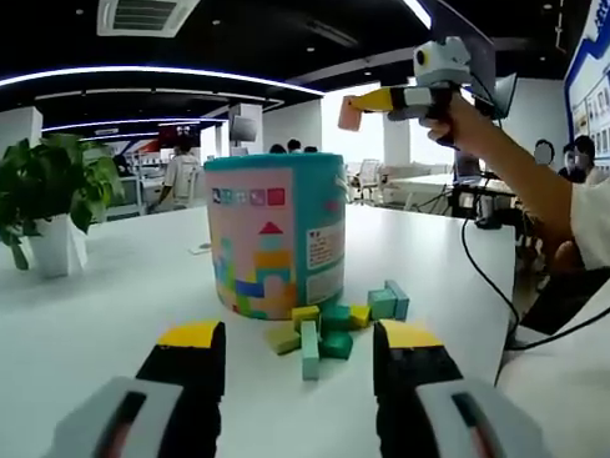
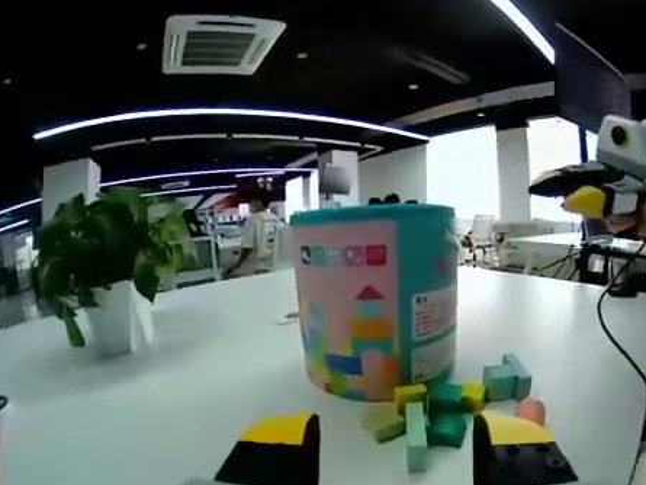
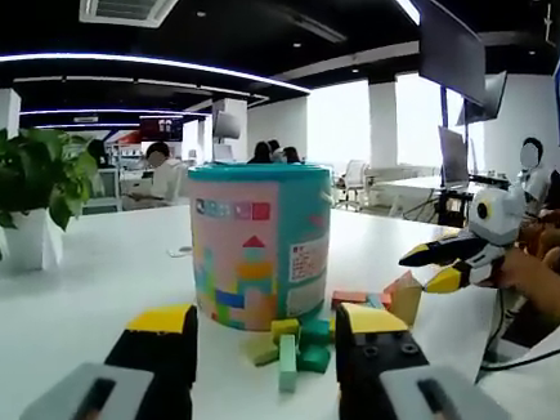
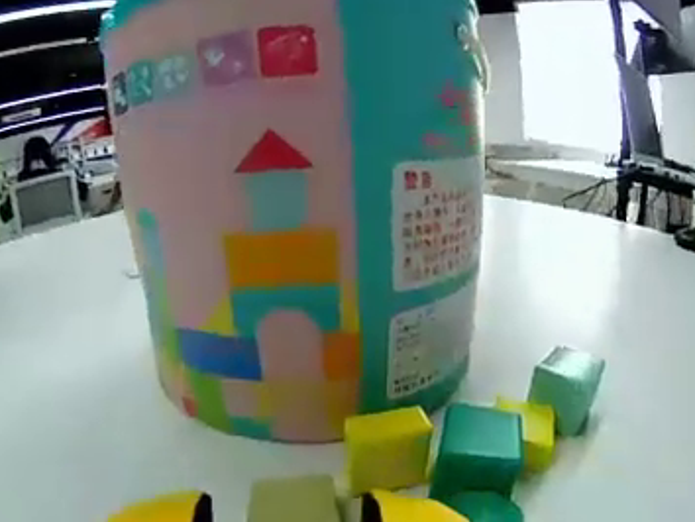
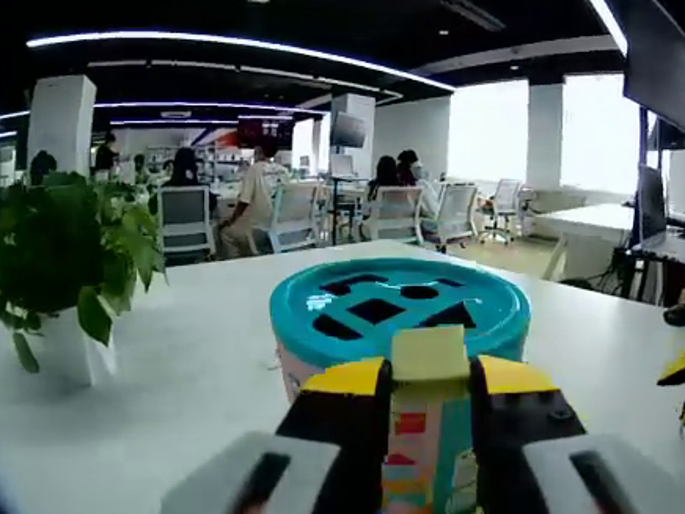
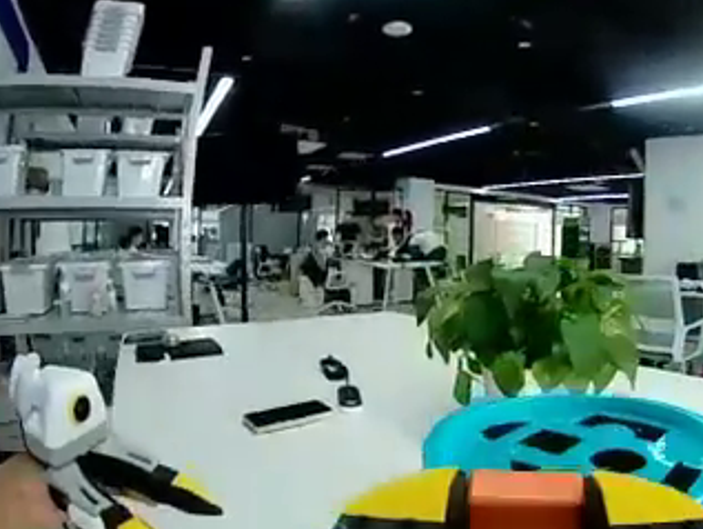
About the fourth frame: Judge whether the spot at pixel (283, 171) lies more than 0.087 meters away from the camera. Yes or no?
Yes
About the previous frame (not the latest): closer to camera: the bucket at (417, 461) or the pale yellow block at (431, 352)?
The pale yellow block, it seems.
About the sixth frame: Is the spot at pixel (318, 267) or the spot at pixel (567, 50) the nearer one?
Should be the spot at pixel (567, 50).
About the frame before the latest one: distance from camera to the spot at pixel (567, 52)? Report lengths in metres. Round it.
Looks like 2.9 meters.
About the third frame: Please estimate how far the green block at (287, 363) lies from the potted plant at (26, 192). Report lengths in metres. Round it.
Roughly 0.5 meters in a straight line.
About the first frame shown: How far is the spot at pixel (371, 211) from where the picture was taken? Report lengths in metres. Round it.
Close to 1.0 meters.
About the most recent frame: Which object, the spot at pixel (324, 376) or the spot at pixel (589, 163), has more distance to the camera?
The spot at pixel (589, 163) is deeper.
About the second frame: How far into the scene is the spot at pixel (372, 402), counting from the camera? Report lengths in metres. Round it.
Around 0.3 meters.
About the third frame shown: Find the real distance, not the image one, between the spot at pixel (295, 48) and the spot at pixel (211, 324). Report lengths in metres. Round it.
4.7 meters or so.
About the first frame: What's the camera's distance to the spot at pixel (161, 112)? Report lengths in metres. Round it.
I'd estimate 5.6 meters.
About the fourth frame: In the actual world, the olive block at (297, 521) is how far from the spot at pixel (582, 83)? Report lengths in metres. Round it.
It comes to 5.0 meters.
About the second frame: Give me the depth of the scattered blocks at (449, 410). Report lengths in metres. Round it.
It's about 0.2 meters away.
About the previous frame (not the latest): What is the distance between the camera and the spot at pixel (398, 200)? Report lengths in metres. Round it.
I'd say 2.7 meters.
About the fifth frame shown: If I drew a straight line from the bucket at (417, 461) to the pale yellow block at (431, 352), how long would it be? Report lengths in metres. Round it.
0.1 meters
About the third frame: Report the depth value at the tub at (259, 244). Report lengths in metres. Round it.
0.3 meters.
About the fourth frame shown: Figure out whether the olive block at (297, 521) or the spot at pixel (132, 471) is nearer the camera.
It's the olive block at (297, 521).
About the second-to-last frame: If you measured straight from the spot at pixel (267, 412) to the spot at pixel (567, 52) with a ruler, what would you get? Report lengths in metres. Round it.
Close to 4.8 meters.
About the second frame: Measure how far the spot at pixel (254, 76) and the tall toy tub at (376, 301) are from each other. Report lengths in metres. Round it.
Roughly 4.0 meters.
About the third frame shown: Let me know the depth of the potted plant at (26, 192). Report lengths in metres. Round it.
It's 0.3 meters away.
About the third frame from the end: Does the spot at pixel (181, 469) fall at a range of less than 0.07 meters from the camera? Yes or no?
No
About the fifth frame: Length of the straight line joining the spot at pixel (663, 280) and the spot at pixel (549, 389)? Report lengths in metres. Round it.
Roughly 2.2 meters in a straight line.
